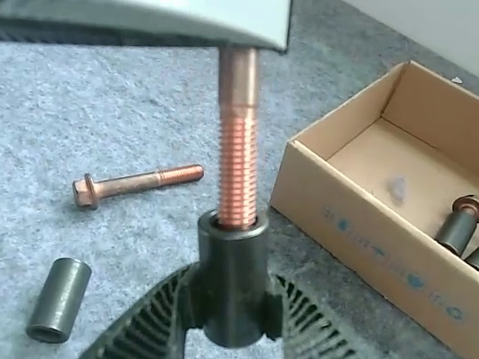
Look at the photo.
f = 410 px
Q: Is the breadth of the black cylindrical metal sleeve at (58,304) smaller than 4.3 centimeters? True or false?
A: true
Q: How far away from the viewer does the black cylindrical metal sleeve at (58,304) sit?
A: I'd say 0.180 meters.
